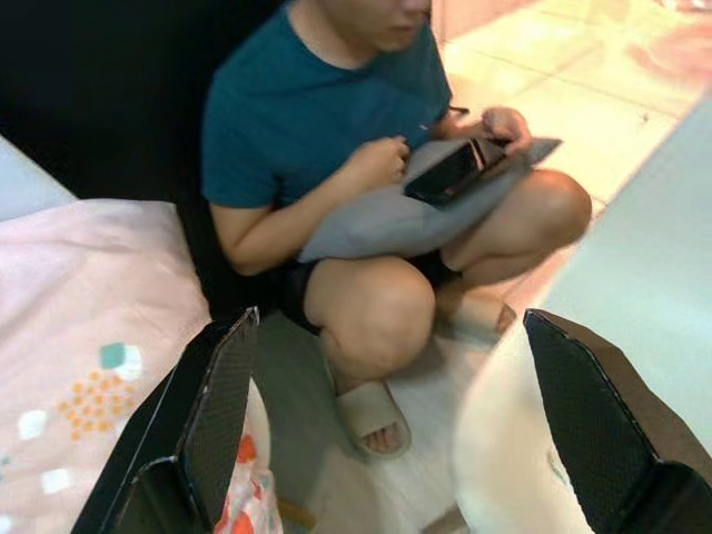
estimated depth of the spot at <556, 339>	98 mm
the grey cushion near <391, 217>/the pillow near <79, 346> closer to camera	the pillow
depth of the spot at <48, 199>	515 mm
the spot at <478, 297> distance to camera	1004 mm
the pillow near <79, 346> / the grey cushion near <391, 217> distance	355 mm
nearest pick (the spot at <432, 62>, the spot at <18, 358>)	the spot at <18, 358>
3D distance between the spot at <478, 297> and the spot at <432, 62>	506 mm
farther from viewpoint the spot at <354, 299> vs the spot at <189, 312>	the spot at <354, 299>
